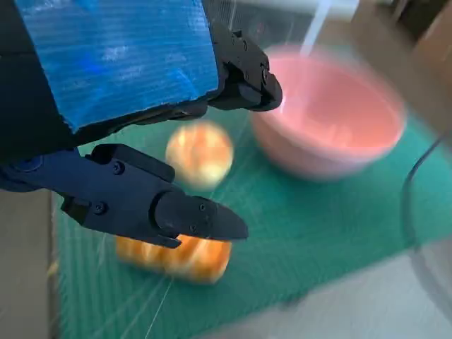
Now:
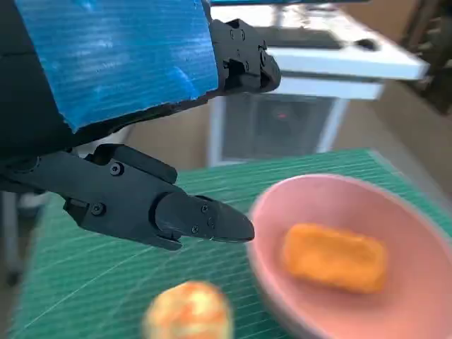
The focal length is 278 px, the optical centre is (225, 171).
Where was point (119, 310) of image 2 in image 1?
[143, 141]
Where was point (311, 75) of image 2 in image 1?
out of view
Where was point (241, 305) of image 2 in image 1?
[240, 142]
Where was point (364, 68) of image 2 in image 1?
out of view
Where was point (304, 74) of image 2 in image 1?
out of view
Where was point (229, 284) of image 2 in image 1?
[231, 128]
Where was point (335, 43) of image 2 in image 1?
out of view
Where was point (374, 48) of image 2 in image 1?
out of view
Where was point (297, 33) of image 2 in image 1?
out of view
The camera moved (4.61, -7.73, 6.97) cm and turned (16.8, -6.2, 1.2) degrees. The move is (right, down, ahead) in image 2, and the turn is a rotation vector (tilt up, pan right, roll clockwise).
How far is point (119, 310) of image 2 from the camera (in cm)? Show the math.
Match in image 1: (143, 141)
Lens distortion: small
Without the rotation = (143, 141) rotated by (-16.8, 6.2, -1.2) degrees = (174, 224)
Disparity in y = 224 - 310 = -86 px
Pixels from centre = 224 - 171 = 53 px
Depth = (focal length * move down - pixels from centre * move ahead) / disparity = (278 * (-7.73) - 53 * 6.97) / (-86) = (-2148.94 - 369.41) / (-86) = -2518.35 / (-86) = 29.3 cm
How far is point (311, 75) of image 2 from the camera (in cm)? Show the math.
Match in image 1: out of view, so can't triangulate
Depth ~ 92.4 cm
